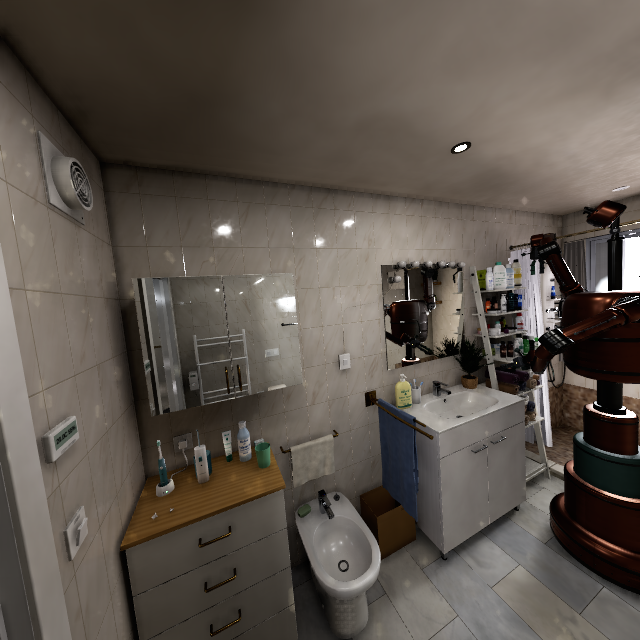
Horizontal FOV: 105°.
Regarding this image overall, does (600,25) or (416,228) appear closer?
(600,25)

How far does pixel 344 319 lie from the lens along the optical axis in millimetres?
1611

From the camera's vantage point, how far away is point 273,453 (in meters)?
1.457

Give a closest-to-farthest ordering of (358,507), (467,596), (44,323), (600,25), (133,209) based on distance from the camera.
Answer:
(44,323) < (600,25) < (133,209) < (467,596) < (358,507)

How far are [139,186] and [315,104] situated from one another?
0.892 meters

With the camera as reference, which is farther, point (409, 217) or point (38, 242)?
point (409, 217)

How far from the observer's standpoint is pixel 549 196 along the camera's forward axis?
1994 millimetres

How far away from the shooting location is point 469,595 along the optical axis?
4.352ft

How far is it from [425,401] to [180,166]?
2073 millimetres

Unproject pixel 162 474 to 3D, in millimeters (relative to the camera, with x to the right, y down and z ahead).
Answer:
(-705, 692, 1090)

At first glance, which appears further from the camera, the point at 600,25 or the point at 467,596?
the point at 467,596

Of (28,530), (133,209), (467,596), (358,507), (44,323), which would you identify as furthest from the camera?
(358,507)

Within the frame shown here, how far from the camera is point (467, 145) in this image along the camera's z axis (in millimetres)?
1183

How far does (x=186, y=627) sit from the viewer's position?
37.62 inches

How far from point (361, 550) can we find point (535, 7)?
2.176 m

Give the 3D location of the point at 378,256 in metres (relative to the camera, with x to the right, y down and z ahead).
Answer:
(0.408, -0.442, 1.697)

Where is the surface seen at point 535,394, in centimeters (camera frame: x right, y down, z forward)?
(194.0, 67.1, 219.2)

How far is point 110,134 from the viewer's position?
0.932m

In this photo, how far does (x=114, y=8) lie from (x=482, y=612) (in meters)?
2.661

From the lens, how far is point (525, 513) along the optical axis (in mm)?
1775

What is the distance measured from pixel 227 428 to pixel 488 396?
5.971 feet

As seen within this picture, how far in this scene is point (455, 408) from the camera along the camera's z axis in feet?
6.059

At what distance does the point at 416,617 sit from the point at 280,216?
226.1 centimetres
